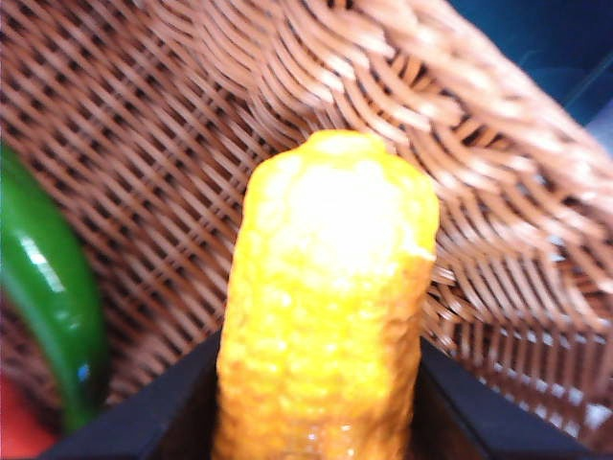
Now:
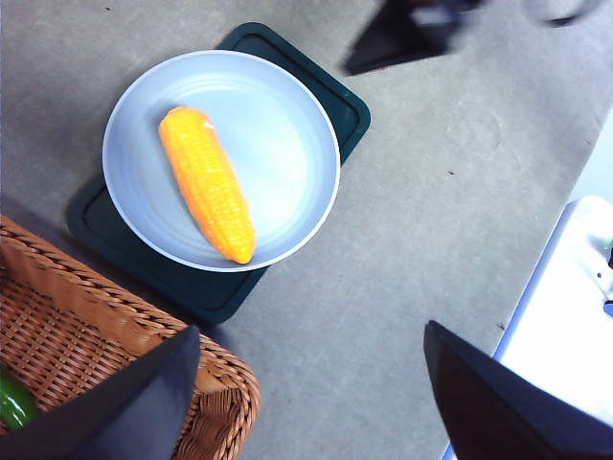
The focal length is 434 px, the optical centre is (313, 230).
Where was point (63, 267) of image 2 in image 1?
out of view
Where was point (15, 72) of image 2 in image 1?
out of view
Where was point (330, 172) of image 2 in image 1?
out of view
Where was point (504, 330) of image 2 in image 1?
out of view
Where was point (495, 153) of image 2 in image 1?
out of view
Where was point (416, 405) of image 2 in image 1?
out of view
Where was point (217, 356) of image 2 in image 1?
out of view
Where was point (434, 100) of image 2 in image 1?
out of view
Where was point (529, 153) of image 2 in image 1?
out of view
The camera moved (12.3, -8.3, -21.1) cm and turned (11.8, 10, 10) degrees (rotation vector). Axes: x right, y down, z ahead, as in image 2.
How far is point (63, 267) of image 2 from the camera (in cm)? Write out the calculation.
Match in image 1: out of view, so can't triangulate
Depth by eye ≈ 30.7 cm
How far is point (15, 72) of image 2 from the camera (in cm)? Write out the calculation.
Match in image 1: out of view, so can't triangulate
Depth by eye ≈ 39.0 cm
